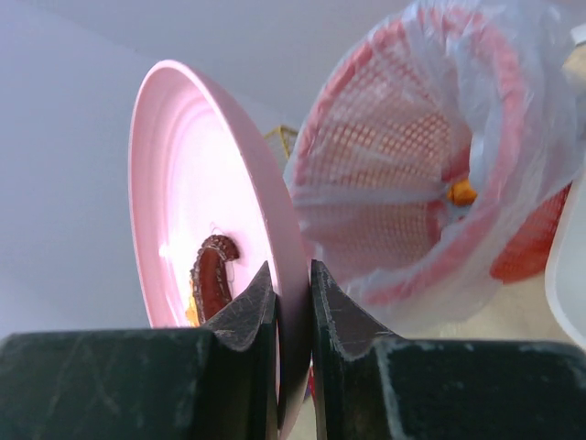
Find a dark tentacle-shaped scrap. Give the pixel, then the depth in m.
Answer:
(211,275), 0.200 m

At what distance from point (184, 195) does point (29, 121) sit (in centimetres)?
51.0

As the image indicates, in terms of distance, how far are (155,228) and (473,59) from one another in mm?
254

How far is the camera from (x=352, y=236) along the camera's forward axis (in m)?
0.400

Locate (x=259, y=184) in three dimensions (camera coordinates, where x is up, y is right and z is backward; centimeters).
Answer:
(1.2, -1.2, -11.0)

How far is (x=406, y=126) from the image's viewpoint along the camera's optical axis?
40.4 centimetres

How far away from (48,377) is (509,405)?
4.0 centimetres

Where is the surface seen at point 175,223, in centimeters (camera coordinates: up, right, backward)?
(0.2, -8.6, -24.9)

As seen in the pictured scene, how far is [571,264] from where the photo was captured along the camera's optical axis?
0.304 m

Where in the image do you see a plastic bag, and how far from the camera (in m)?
(430,183), 0.471 m

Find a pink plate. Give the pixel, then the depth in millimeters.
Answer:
(197, 211), 224 millimeters

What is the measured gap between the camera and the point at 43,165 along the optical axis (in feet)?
1.894

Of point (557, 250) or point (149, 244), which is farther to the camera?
point (557, 250)

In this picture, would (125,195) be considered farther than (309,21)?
Yes

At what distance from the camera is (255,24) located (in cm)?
53.3

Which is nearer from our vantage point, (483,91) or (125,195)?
(483,91)

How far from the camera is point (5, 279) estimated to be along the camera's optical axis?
0.552 metres

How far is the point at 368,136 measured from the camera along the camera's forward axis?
413 millimetres

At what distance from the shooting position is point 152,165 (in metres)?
0.237

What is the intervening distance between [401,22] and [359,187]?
0.596ft
